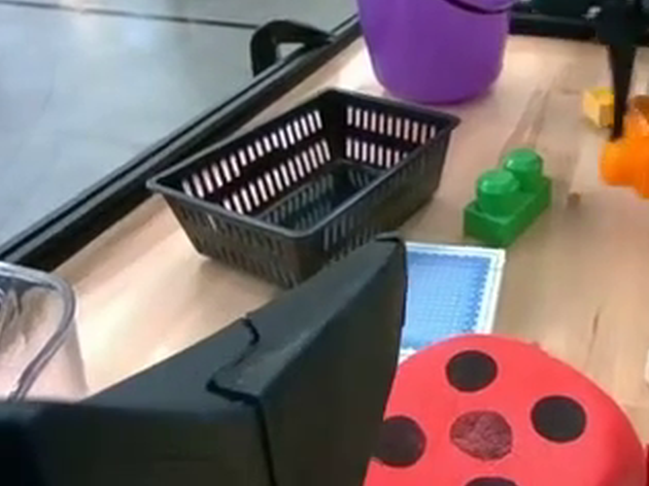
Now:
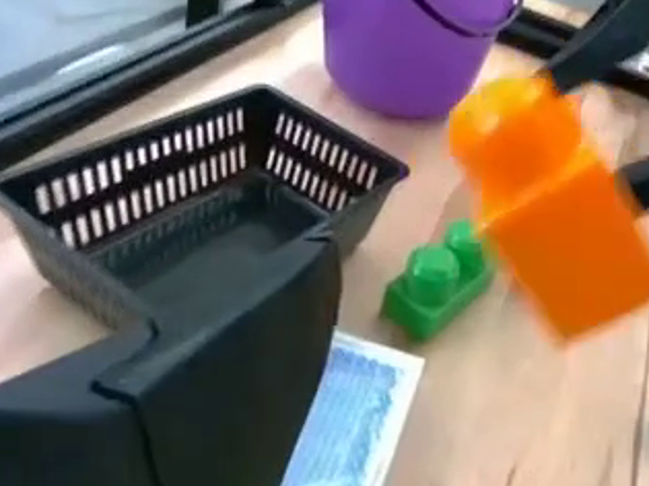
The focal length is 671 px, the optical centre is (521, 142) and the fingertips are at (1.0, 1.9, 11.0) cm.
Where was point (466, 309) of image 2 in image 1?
[533, 222]
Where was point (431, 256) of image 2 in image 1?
[493, 176]
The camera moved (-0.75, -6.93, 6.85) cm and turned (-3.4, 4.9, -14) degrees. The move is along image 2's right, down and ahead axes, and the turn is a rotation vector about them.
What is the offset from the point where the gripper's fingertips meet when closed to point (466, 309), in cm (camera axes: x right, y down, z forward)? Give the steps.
Same point in image 1: (533, 222)
Lens distortion: small
Corrected for the turn = (533, 222) rotated by (3.4, -4.9, 14) degrees = (461, 176)
Shift in y = 176 - 309 = -133 px
Pixels from centre = 176 - 142 = 34 px
Depth = (focal length * move down - pixels from centre * move ahead) / shift = (671 * (-6.93) - 34 * 6.85) / (-133) = (-4650.03 - 232.9) / (-133) = -4882.93 / (-133) = 36.7 cm
Right of the camera = (x - centre x) * depth / focal length = (466 - 521) * 36.7 / 671 = -3.0 cm
Down from the camera = (y - centre y) * depth / focal length = (309 - 142) * 36.7 / 671 = 9.1 cm
From the fingertips = (right, down, depth) - fingertips = (-3.0, 9.1, 36.7) - (1.0, 1.9, 11.0) = (-4.0, 7.2, 25.7) cm
Between the fingers? no
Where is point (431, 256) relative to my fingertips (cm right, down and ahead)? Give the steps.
Same point in image 1: (493, 176)
Lens distortion: small
Corrected for the turn = (493, 176) rotated by (3.4, -4.9, 14) degrees = (433, 122)
Shift in y = 122 - 256 = -134 px
Pixels from centre = 122 - 142 = -20 px
Depth = (focal length * move down - pixels from centre * move ahead) / shift = (671 * (-6.93) - (-20) * 6.85) / (-134) = (-4650.03 - (-137)) / (-134) = -4513.03 / (-134) = 33.7 cm
Right of the camera = (x - centre x) * depth / focal length = (431 - 521) * 33.7 / 671 = -4.5 cm
Down from the camera = (y - centre y) * depth / focal length = (256 - 142) * 33.7 / 671 = 5.7 cm
From the fingertips = (right, down, depth) - fingertips = (-4.5, 5.7, 33.7) - (1.0, 1.9, 11.0) = (-5.5, 3.8, 22.7) cm
Between the fingers? no
